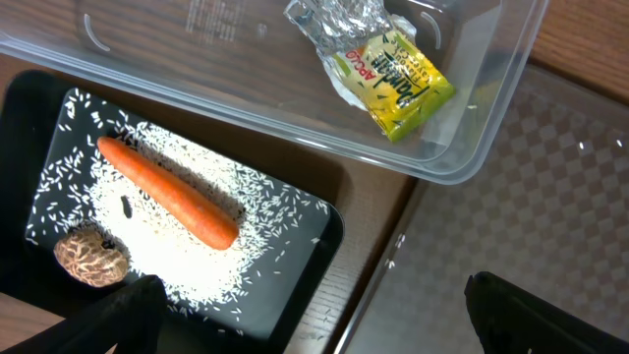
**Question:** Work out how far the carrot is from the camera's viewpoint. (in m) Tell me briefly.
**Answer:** Estimated at 0.261 metres.

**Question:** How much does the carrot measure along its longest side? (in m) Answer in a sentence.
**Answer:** That's around 0.139 metres.

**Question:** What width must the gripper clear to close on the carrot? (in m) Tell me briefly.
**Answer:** 0.025 metres wide.

